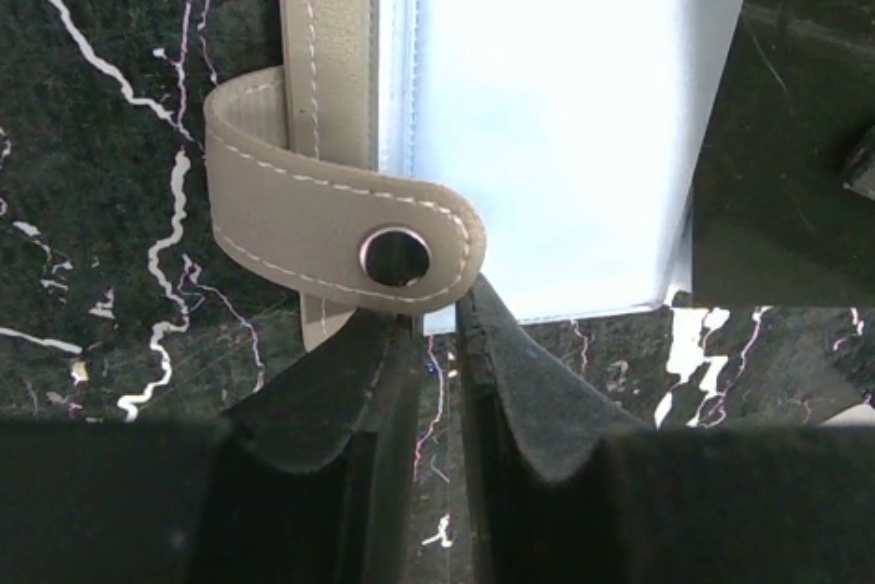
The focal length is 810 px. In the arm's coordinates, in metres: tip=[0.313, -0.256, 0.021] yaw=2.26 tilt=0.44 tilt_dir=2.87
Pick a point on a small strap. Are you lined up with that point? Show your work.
Small strap: at (301, 209)
Where the gripper would land: (422, 263)
Offset right in the image ≈ -0.025 m
Offset up in the image ≈ 0.037 m
Image right, in the arm's axes = (cos(yaw), sin(yaw)) = (cos(2.26), sin(2.26)) = (-0.636, 0.772)
Image up, in the arm's axes = (-sin(yaw), cos(yaw)) = (-0.772, -0.636)
Move = offset right * image right + offset up * image up = -0.025 * (-0.636, 0.772) + 0.037 * (-0.772, -0.636) = (-0.013, -0.043) m
Goal = tip + move = (0.313, -0.256) + (-0.013, -0.043) = (0.300, -0.299) m
Distance to move = sqrt((-0.013)^2 + (-0.043)^2) = 0.045 m
Lined up (within 0.02 m)? 0.045 >= 0.02, so no
